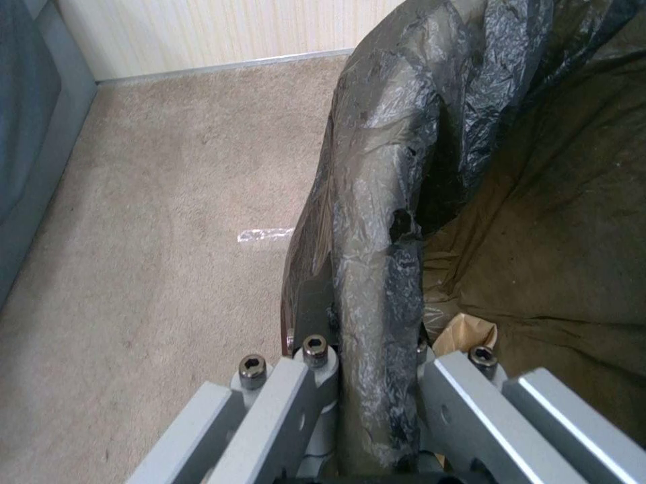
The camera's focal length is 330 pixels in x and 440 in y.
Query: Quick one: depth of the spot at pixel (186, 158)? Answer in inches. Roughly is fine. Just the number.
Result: 29
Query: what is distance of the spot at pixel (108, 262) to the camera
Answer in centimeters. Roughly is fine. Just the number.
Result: 62
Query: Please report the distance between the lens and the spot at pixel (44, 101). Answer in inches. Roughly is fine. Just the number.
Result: 24
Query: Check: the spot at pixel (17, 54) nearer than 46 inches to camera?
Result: yes
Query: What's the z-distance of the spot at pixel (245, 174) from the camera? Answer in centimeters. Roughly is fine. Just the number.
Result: 72
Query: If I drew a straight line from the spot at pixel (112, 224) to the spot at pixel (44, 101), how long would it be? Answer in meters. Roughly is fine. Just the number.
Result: 0.20
